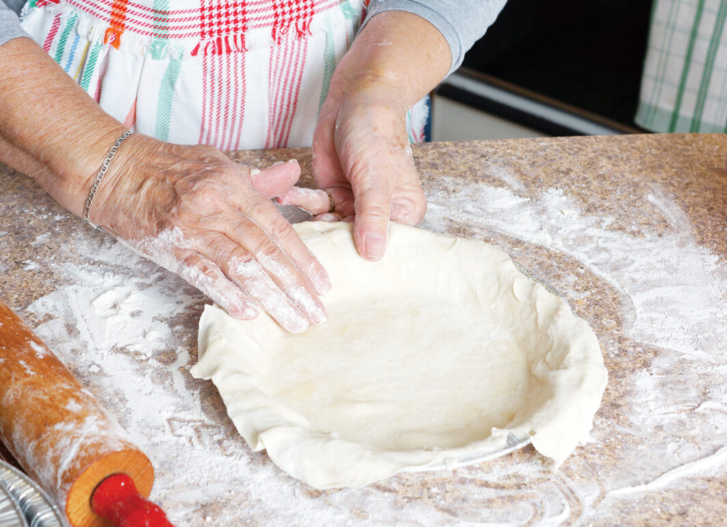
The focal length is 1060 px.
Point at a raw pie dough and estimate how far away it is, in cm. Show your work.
Pixel: (407, 364)
Opposite edges: (194, 376), (599, 352)
Apparent size = sqrt((599 - 194)**2 + (376 - 352)**2) = 406 px
Real size ~ 25.3 cm
Distance from the camera = focal length * real size / apparent size = 1060 * 25.3 / 406 = 66.1 cm
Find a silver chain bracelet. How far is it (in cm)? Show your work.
Pixel: (102, 175)
Opposite edges: (84, 219), (126, 130)
Apparent size = sqrt((126 - 84)**2 + (219 - 130)**2) = 98 px
Real size ~ 6.6 cm
Distance from the camera = focal length * real size / apparent size = 1060 * 6.6 / 98 = 71.4 cm
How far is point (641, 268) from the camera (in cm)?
76.5
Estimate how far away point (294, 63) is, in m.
0.864
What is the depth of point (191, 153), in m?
0.717
